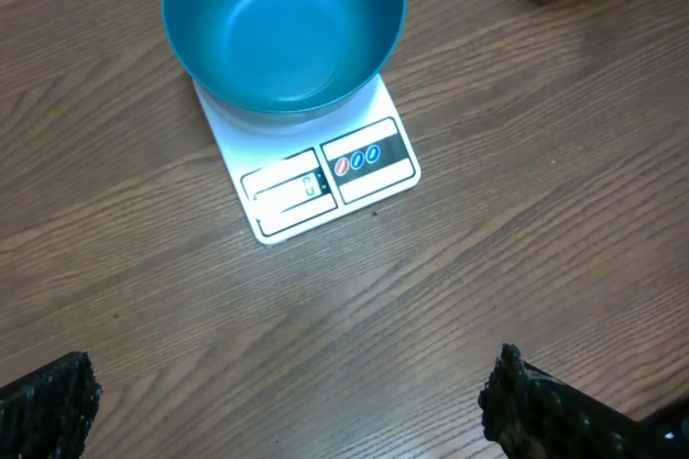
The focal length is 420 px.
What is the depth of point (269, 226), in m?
0.348
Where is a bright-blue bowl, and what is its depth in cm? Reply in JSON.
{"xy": [282, 55], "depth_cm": 34.2}
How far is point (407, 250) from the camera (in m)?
0.361
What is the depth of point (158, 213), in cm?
36.4
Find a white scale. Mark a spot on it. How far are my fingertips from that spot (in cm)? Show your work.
Where the fingertips would meet: at (295, 377), depth: about 9.5 cm
White scale: at (319, 166), depth: about 35.0 cm
Ahead = object depth - fingertip depth = 35.0 - 9.5 = 25.5 cm
Right of the fingertips: about 1.7 cm
Down from the fingertips: about -8.8 cm
Distance = sqrt(ahead^2 + right^2 + down^2) = sqrt(25.5^2 + 1.7^2 + (-8.8)^2) = 27.0 cm
